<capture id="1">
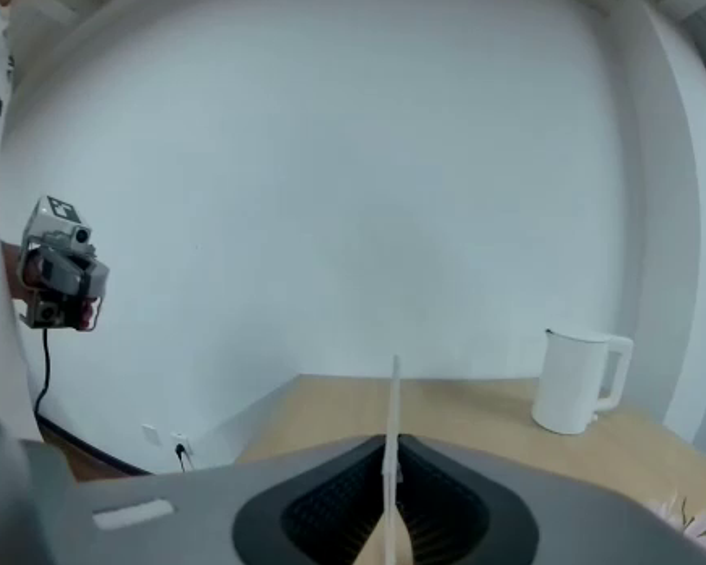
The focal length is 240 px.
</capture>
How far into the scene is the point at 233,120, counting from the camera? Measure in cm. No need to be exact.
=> 73 centimeters
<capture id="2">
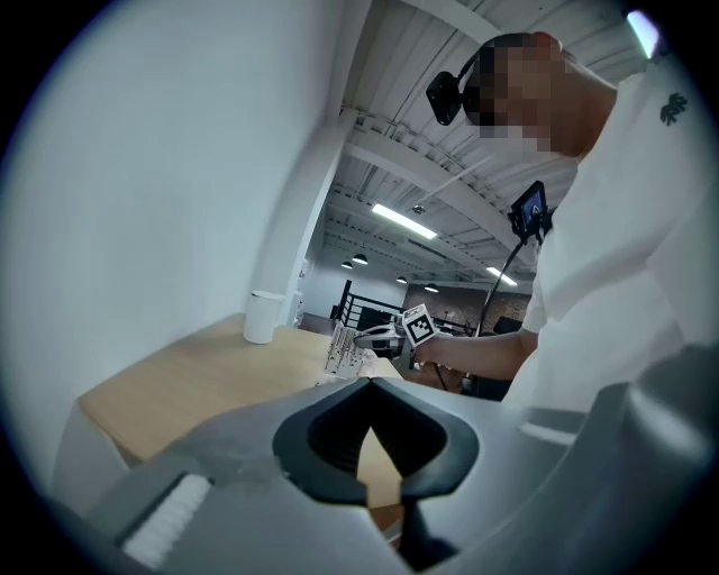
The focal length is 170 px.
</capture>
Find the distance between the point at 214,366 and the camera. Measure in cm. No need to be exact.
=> 42 centimeters
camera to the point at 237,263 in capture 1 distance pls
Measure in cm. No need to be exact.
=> 74 centimeters
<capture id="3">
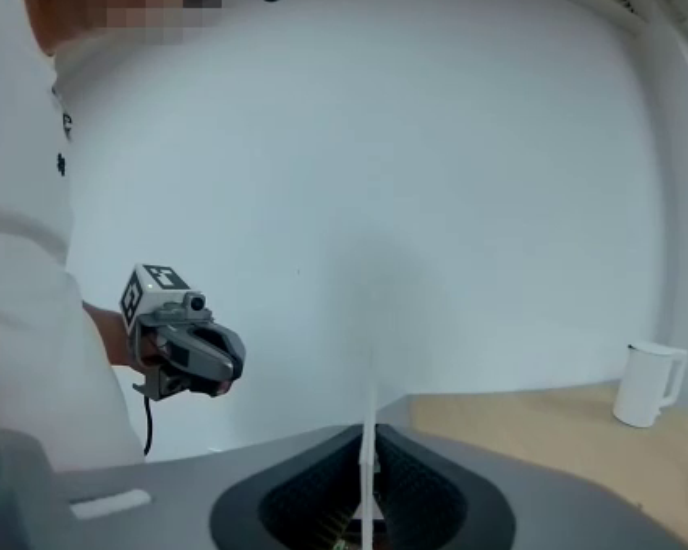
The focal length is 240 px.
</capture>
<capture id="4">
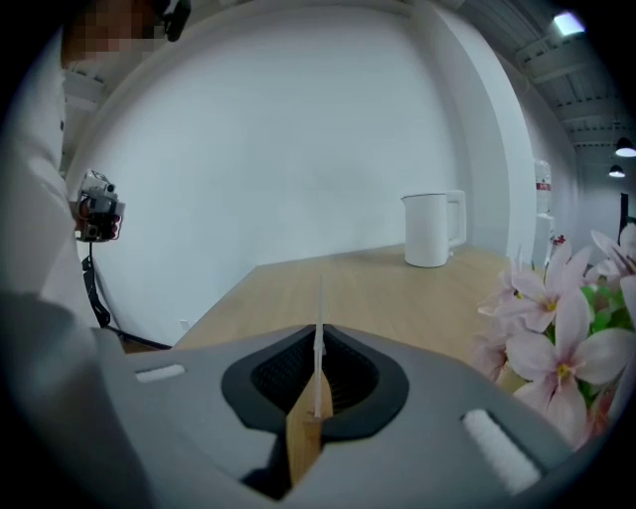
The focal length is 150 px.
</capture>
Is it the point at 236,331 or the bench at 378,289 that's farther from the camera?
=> the bench at 378,289
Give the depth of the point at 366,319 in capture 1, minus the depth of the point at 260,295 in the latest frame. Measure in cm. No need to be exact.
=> 28 centimeters
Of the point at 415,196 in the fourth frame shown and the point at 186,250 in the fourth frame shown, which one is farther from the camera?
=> the point at 186,250 in the fourth frame shown
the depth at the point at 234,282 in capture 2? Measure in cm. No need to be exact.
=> 85 centimeters
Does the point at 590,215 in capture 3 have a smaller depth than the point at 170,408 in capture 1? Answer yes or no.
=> yes
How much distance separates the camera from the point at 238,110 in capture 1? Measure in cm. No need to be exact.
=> 73 centimeters
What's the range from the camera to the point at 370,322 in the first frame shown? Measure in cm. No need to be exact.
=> 70 centimeters
